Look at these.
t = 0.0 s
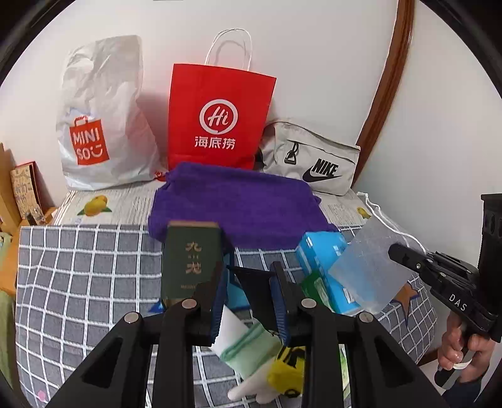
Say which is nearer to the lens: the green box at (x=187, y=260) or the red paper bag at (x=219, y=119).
The green box is closer to the camera.
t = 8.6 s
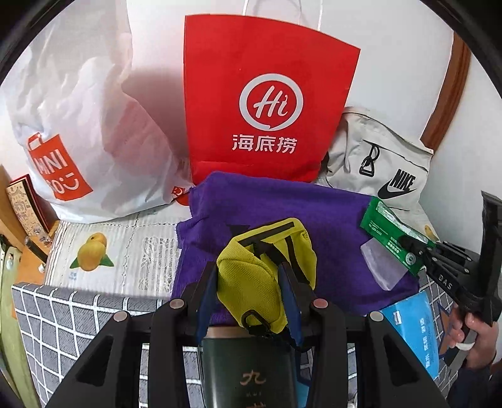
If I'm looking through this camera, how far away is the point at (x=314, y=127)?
Roughly 25.1 cm from the viewpoint.
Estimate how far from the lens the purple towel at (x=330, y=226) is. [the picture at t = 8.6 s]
29.9 cm.
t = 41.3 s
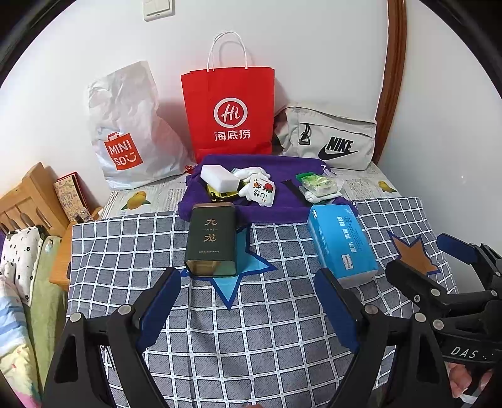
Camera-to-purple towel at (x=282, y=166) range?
The depth is 51.9 cm.
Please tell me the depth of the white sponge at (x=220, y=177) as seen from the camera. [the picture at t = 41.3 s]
Roughly 38.8 cm.
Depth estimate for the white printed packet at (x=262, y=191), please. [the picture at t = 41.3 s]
It's about 41.5 cm away.
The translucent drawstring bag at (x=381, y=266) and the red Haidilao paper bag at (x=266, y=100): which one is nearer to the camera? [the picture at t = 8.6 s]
Looks like the red Haidilao paper bag.
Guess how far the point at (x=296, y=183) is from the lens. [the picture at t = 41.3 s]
Roughly 48.3 cm.
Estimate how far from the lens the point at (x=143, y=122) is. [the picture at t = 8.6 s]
Approximately 19.3 cm.
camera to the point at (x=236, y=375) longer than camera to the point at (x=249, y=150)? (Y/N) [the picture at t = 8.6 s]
N
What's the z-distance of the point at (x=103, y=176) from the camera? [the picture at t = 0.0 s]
Looks like 31.6 cm.
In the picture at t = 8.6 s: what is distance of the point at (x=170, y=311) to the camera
The point at (x=170, y=311) sits about 6.8 cm away.
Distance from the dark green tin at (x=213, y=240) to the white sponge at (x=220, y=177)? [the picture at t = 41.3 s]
approx 14.9 cm
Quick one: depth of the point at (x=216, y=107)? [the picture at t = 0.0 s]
Its depth is about 36.6 cm.
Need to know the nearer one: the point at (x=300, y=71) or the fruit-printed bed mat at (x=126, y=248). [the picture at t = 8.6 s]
The point at (x=300, y=71) is in front.
